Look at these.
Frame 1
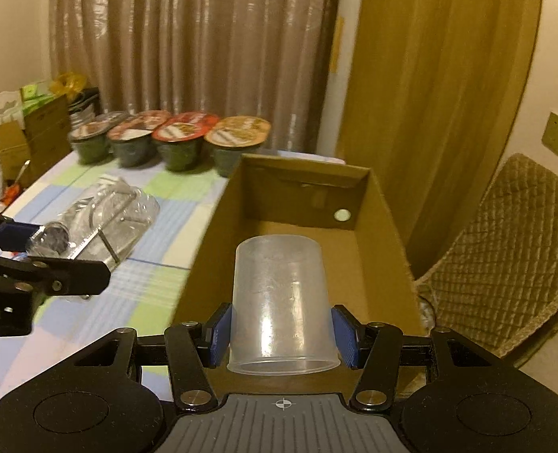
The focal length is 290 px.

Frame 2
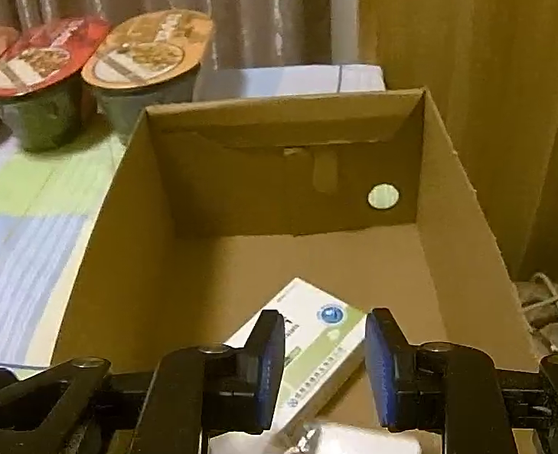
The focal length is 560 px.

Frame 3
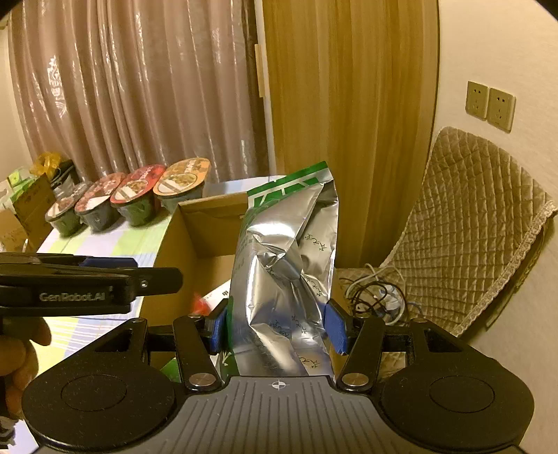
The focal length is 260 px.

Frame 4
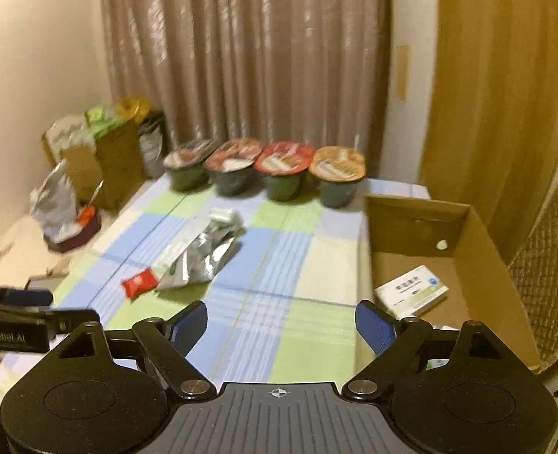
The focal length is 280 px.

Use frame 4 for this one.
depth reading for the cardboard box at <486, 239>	375 millimetres
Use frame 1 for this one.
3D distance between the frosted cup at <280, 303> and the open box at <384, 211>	286 millimetres
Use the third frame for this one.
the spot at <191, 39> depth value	1050 millimetres
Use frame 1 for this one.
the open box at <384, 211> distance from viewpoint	372 millimetres
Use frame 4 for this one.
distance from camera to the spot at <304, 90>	1469 millimetres
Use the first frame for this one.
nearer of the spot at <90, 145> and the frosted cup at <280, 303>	the frosted cup at <280, 303>
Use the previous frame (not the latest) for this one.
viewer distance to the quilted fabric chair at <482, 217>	450 millimetres
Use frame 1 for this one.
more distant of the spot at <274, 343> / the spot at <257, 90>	the spot at <257, 90>
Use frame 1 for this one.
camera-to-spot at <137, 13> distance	1195 millimetres
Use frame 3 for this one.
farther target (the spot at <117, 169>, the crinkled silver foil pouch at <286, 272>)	the spot at <117, 169>
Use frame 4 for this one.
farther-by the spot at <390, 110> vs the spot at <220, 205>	544 millimetres
